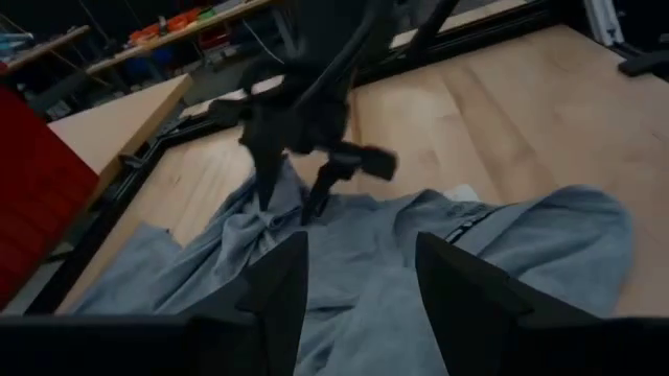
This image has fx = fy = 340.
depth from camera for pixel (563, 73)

416 millimetres.

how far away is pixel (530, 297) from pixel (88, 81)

Looks like 4247 millimetres.

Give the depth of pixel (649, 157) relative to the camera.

Its depth is about 287 millimetres.

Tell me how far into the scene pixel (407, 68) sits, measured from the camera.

Depth: 562 millimetres.

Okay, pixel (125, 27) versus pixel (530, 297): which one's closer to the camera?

Closer: pixel (530, 297)

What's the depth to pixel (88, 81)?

Its depth is about 3315 millimetres.

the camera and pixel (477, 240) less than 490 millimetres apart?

yes

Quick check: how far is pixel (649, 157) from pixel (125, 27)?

Best guess: 4626 millimetres.

